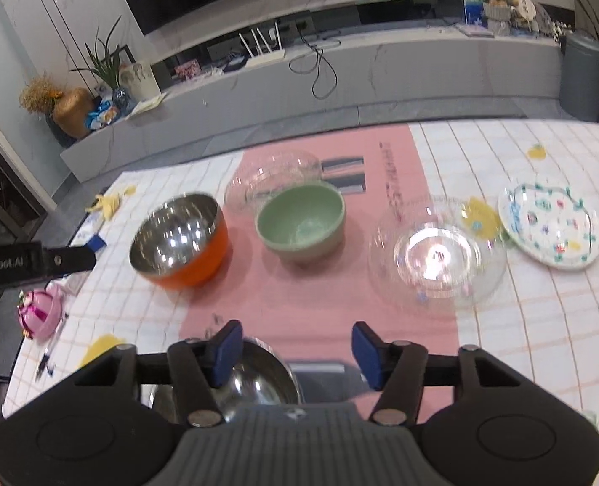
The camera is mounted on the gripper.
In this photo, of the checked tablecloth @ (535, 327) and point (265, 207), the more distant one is point (265, 207).
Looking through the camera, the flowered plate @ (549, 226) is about 28.5 cm away.
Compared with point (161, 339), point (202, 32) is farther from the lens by 105.3 cm.
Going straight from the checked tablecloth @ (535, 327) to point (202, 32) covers 186.4 cm.
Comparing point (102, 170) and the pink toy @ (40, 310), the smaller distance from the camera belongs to the pink toy @ (40, 310).
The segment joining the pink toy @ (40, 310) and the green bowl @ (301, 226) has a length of 45.5 cm.
